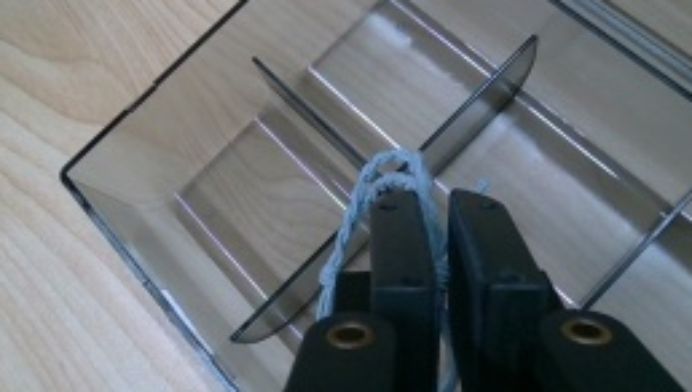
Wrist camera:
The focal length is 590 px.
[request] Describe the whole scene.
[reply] A black two-fingered gripper reaches in from the bottom of the view, with light blue twisted string looped over its left finger. Below it is a clear, smoky plastic tray with thin dividers separating its compartments. The tray sits on a surface with a light wood grain.
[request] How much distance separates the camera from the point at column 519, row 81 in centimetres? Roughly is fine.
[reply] About 18 cm
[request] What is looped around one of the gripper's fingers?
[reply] A light blue string
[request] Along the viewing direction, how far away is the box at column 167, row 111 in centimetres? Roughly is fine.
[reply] About 17 cm
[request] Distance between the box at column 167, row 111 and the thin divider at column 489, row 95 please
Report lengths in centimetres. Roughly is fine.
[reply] About 9 cm
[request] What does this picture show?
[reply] A black gripper with light blue string on one finger is positioned over a transparent divided tray on a light wooden surface.
